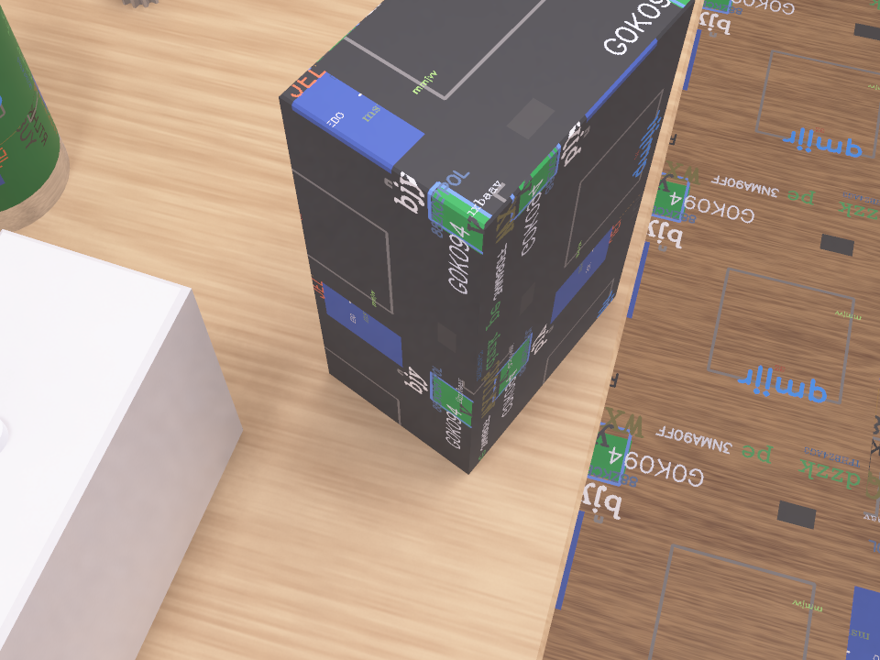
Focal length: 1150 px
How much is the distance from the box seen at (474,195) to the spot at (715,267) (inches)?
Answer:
51.3
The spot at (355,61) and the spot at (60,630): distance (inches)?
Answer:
7.0
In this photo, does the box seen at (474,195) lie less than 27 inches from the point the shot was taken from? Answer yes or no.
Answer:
Yes.
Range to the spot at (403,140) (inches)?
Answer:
11.6
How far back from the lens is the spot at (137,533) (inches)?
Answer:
14.1
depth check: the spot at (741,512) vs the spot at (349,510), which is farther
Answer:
spot at (741,512)
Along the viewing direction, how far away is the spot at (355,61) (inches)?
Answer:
12.1
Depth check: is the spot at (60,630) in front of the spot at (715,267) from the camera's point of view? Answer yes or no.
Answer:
Yes.
